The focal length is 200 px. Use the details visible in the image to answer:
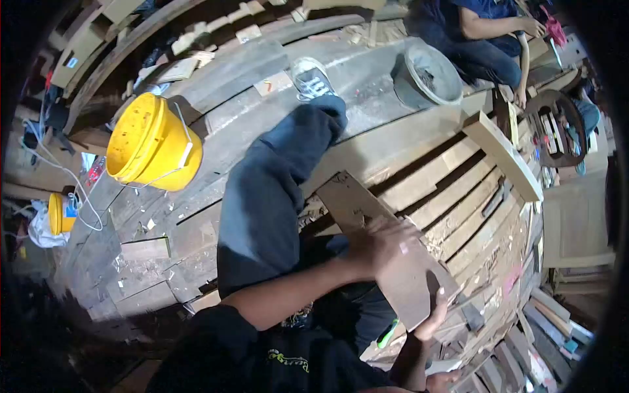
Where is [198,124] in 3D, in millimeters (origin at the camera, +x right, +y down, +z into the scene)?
(-462, -312, 688)

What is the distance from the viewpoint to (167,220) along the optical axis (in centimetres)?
69.4

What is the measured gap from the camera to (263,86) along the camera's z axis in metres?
0.659

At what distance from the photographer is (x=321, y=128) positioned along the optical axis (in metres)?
0.487

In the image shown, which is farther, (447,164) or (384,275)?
(447,164)

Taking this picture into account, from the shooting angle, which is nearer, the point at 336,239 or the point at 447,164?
the point at 336,239

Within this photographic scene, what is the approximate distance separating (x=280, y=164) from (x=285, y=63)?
549mm

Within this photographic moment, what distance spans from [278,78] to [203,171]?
436mm

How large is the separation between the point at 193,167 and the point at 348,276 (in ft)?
1.818

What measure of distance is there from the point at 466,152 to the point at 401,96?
0.356 meters

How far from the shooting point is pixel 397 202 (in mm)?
613

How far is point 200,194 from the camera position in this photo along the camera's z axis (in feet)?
2.216

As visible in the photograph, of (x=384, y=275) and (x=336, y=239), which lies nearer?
(x=384, y=275)

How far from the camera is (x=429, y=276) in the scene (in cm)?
29.7

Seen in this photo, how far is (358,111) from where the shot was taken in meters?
0.732

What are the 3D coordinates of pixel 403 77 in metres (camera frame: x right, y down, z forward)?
(0.361, -0.488, 0.627)

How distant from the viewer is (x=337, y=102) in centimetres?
53.8

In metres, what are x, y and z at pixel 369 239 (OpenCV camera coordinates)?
(0.106, 0.070, 0.355)

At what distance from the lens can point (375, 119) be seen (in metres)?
0.724

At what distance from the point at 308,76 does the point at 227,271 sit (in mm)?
531

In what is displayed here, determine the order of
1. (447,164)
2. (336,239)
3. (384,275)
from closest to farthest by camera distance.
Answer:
(384,275) < (336,239) < (447,164)

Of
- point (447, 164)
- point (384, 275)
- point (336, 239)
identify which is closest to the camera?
point (384, 275)

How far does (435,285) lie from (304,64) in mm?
597
